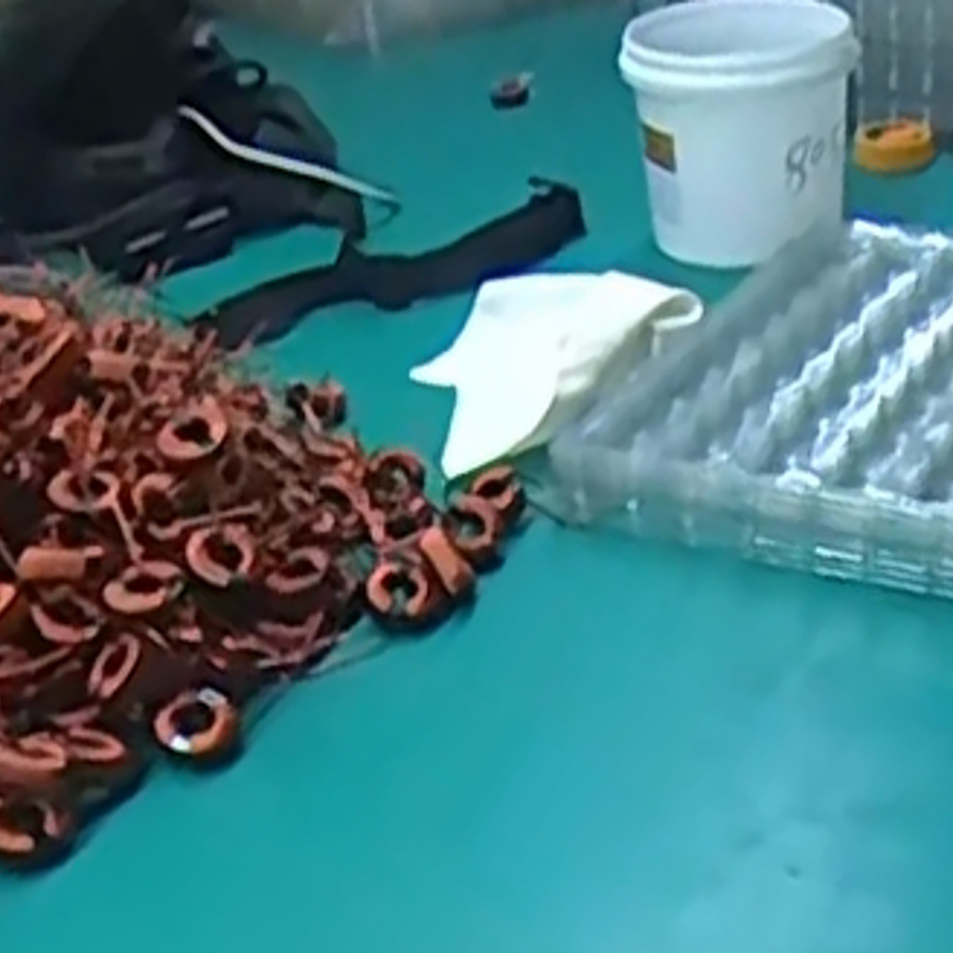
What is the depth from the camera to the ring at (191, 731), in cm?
59.0
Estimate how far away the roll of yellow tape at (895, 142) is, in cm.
113.3
